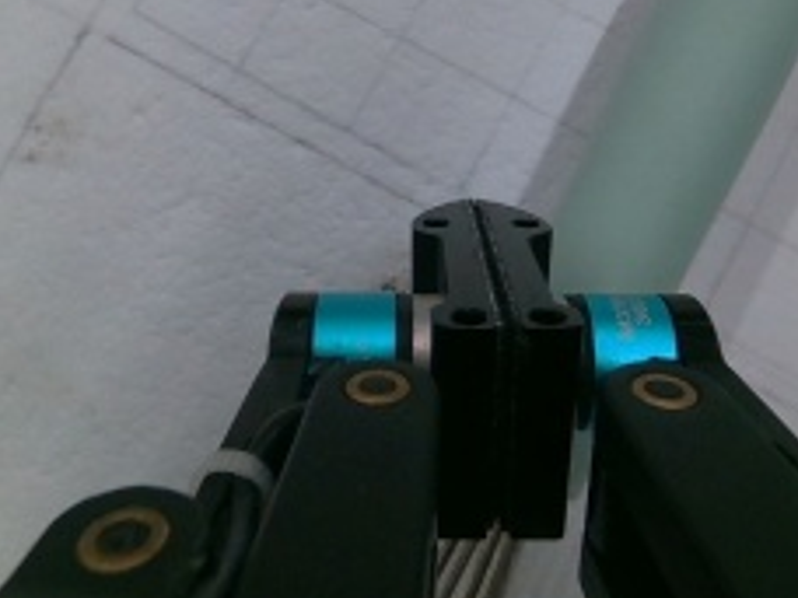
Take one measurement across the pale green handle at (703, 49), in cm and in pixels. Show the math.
Real span ≈ 2.6 cm
Opposite edges: (642, 19), (777, 86)
Span in pixels = sqrt((777 - 642)^2 + (86 - 19)^2) = 151 px
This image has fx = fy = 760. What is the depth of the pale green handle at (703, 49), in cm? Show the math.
Distance = focal length * real span / span in pixels = 760 * 2.6 / 151 = 13.1 cm
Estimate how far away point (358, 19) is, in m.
0.140
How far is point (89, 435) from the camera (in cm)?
13.3
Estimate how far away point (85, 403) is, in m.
0.133
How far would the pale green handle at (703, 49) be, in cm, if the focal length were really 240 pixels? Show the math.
Distance = focal length * real span / span in pixels = 240 * 2.6 / 151 = 4.1 cm
